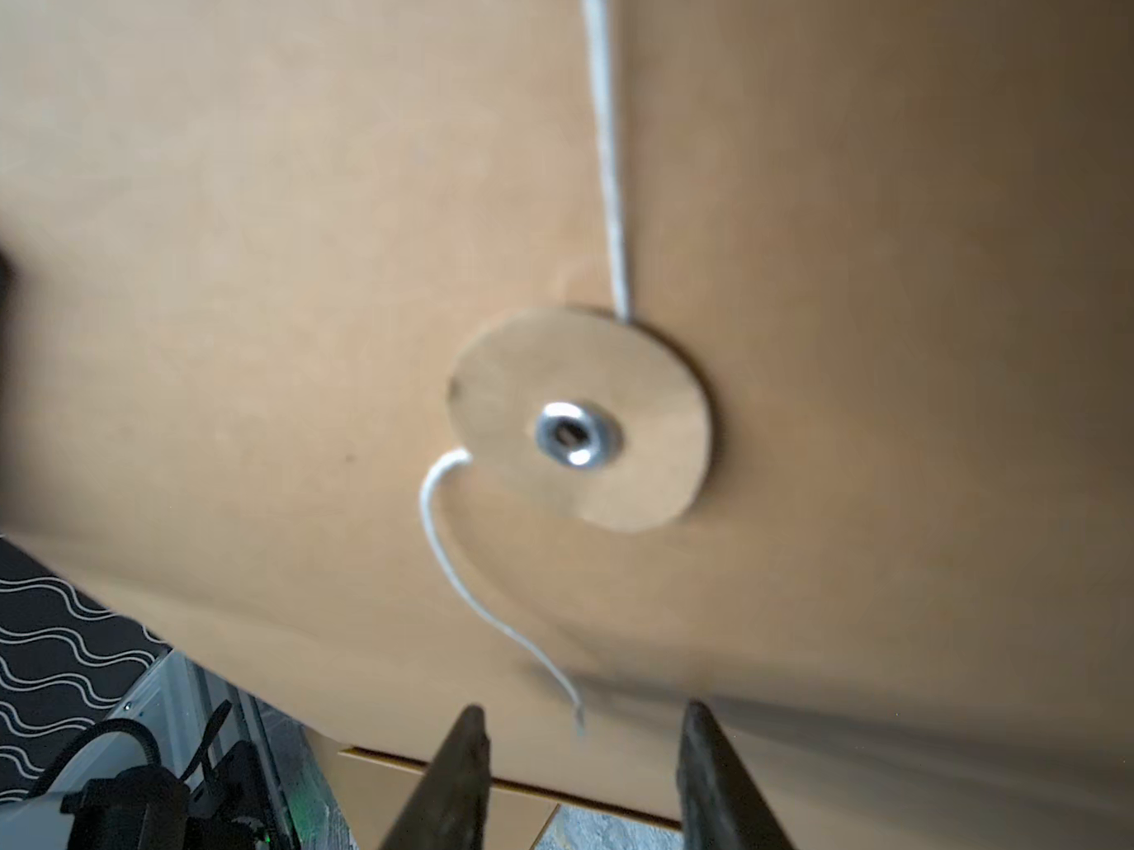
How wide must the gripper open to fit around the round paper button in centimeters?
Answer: 2.8 cm.
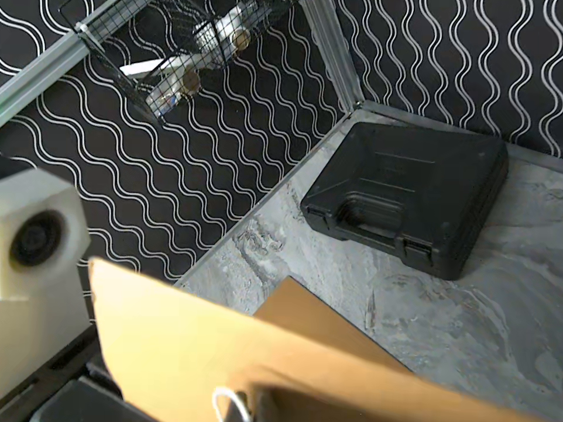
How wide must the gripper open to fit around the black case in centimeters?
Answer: 23.5 cm.
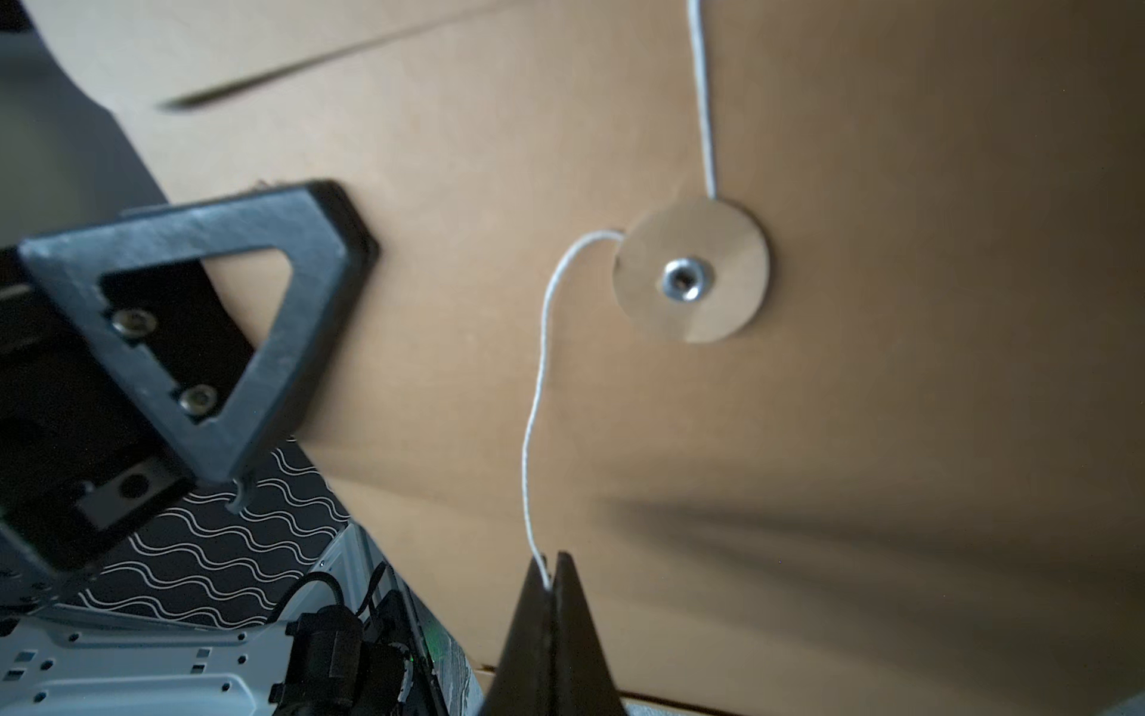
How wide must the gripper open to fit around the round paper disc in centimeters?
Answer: 2.4 cm.
